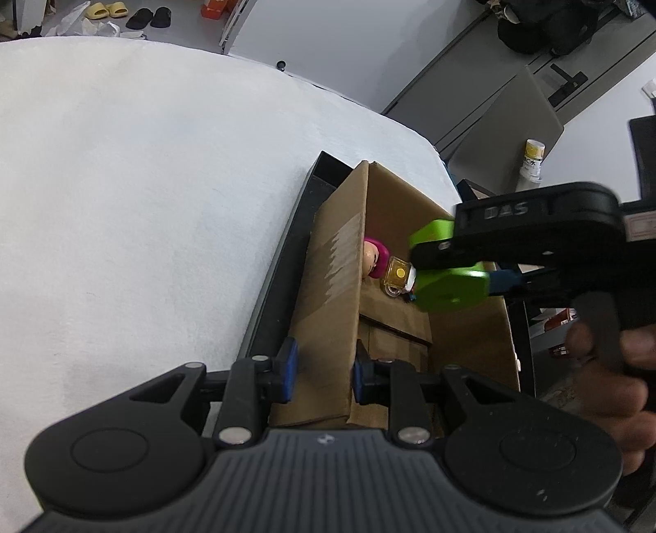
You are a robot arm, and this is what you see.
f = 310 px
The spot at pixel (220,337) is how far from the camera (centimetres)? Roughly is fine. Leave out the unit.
20
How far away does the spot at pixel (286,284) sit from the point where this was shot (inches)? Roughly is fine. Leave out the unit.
10
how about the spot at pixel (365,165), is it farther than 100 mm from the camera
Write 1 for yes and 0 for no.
1
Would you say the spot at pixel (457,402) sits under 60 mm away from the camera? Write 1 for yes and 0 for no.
0
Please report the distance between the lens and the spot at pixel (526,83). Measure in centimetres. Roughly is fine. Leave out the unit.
58
